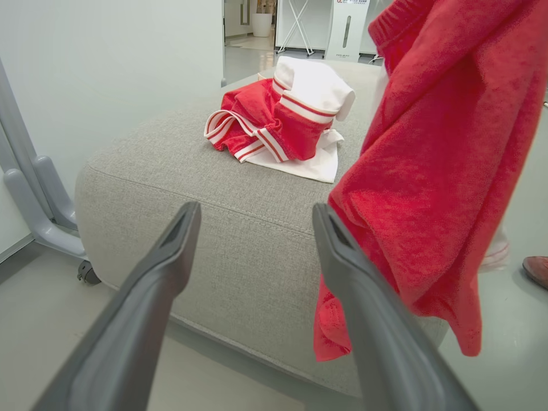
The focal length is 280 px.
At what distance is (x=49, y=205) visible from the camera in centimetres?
60.0

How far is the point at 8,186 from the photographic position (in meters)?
0.507

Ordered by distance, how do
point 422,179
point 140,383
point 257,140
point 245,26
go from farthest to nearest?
point 245,26 → point 257,140 → point 422,179 → point 140,383

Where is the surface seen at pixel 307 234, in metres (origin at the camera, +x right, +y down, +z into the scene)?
(0.035, 0.030, 0.300)

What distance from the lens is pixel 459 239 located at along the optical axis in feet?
0.482

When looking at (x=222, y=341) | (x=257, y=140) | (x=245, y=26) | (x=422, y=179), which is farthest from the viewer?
(x=245, y=26)

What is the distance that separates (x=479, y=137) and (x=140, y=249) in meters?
0.368

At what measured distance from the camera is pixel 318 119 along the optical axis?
309mm

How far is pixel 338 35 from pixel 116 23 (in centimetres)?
265.3

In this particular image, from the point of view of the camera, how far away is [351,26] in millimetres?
2695

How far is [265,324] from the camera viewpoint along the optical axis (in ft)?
1.119

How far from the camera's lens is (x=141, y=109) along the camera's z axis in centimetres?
82.8

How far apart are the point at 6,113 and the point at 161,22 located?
1.796 feet

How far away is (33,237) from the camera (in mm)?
586

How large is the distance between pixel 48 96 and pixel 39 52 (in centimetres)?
8.7

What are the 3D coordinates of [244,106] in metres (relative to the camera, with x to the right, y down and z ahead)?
(-0.039, -0.129, 0.359)

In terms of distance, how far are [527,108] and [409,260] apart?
8.6cm

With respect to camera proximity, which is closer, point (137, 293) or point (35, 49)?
point (137, 293)

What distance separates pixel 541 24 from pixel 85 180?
0.465 meters

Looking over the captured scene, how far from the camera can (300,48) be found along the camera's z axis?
3.458 m

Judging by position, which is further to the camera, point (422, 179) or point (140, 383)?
point (422, 179)

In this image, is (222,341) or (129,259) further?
(222,341)

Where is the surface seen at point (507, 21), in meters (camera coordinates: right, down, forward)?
(0.091, -0.072, 0.110)
